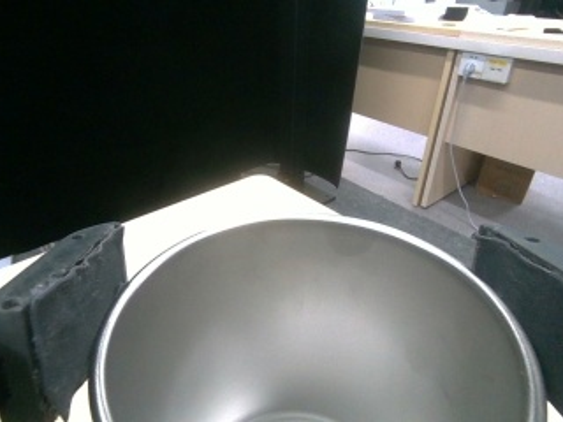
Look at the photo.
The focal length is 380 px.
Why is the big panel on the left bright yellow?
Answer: It's black, not yellow.
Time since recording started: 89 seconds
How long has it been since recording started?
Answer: It has been 89 seconds since recording started.
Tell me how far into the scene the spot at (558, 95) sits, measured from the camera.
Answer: 128.3cm.
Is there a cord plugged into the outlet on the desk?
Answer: Yes, a cord is plugged into the outlet on the desk.
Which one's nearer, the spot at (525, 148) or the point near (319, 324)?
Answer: The point near (319, 324).
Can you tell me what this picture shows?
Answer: A shiny metal bowl sits between dark gripper fingers over a white table, with a black panel and office desks in the background.
